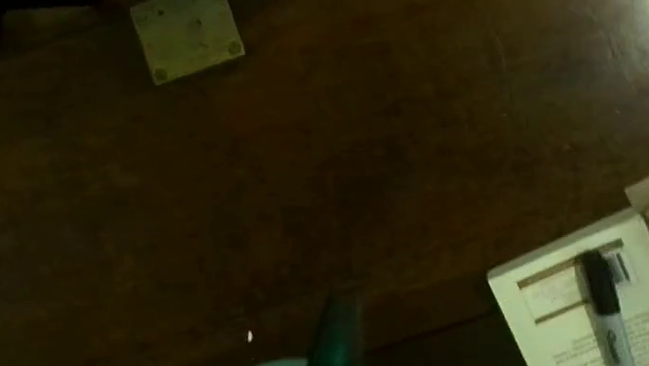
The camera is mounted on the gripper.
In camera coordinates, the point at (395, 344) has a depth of 569mm.
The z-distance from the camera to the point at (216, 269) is 589mm.
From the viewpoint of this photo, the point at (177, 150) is 583mm away.
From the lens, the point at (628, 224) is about 508mm away.
